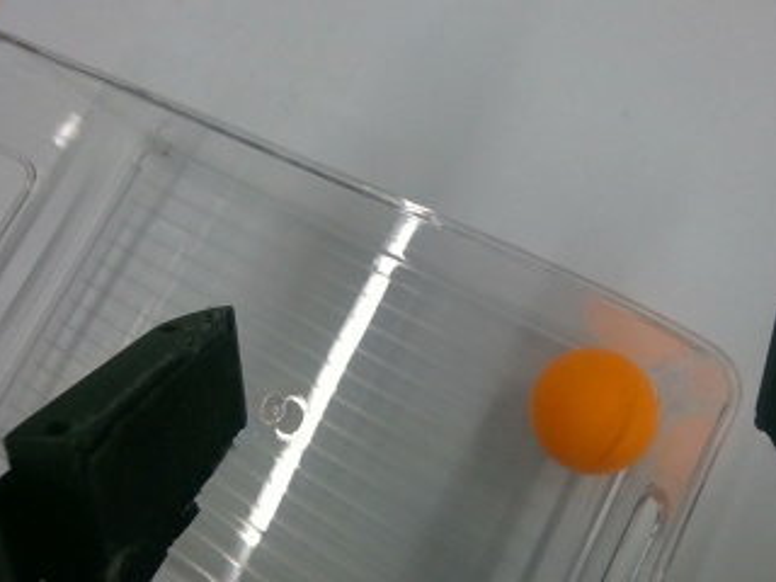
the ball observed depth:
6.2 inches
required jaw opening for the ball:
1.5 inches
